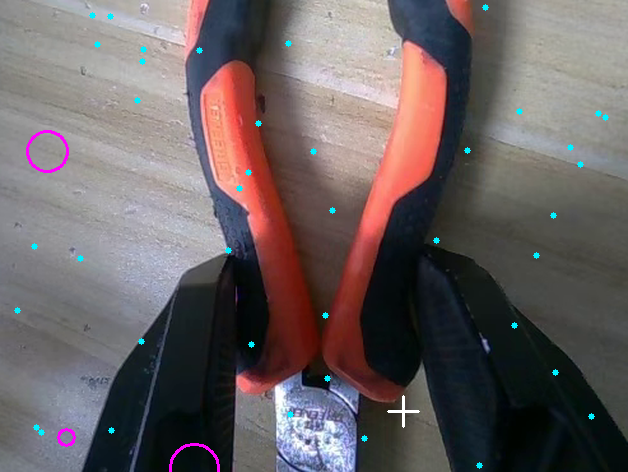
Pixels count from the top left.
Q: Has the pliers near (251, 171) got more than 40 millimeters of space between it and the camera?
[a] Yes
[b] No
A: a
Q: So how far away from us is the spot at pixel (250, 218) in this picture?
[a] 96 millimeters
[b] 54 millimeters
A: a
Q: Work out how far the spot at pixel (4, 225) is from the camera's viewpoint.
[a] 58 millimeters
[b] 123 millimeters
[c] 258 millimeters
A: b
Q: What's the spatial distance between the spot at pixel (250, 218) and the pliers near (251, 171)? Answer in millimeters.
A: 9 millimeters
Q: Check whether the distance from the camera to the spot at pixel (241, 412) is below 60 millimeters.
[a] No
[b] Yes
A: a
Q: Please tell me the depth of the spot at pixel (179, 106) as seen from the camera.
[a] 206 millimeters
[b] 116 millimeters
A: b
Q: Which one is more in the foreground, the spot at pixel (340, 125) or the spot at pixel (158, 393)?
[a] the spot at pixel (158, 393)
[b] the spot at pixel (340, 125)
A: a
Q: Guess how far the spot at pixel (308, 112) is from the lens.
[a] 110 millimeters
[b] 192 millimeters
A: a
